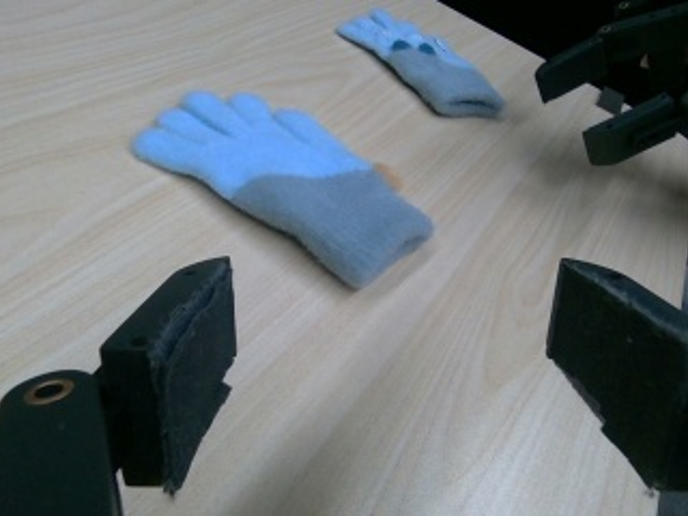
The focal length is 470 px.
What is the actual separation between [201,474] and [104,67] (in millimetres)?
210

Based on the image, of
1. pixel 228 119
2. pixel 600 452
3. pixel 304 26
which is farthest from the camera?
pixel 304 26

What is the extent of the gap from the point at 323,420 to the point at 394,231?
81mm

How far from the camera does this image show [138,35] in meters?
0.270

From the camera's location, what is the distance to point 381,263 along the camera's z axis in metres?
0.184

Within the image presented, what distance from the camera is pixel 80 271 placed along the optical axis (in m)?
0.163

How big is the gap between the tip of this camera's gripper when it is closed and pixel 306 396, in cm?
6.1

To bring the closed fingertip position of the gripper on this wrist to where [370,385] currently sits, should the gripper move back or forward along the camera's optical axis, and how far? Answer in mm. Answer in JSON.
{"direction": "forward", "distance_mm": 49}

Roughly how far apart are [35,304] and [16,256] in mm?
22

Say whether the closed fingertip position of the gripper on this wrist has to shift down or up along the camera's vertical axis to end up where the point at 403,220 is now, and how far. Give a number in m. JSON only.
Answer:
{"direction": "up", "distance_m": 0.024}

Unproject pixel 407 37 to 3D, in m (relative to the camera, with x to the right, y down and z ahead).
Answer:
(0.047, -0.162, 0.340)

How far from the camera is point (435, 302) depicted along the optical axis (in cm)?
19.6

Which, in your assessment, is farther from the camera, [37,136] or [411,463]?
[37,136]

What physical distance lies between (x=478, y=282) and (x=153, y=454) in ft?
0.548

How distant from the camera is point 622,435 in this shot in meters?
0.077

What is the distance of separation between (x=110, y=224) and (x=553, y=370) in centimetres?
18.4

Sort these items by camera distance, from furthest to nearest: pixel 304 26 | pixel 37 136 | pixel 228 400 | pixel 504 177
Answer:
pixel 304 26 → pixel 504 177 → pixel 37 136 → pixel 228 400

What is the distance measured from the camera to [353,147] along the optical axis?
9.95 inches

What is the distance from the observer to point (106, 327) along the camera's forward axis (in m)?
0.152

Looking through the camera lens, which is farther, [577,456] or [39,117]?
[39,117]

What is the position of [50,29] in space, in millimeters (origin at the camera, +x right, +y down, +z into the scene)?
(-157, -123, 251)

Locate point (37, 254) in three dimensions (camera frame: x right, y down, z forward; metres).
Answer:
(-0.106, -0.001, 0.163)

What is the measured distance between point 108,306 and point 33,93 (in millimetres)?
125

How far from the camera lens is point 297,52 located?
12.06 inches

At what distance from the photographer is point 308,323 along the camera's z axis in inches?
6.81

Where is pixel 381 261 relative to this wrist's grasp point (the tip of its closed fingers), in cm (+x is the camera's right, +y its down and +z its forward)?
(0.3, -0.6, 6.9)

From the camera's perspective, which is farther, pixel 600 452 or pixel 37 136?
pixel 37 136
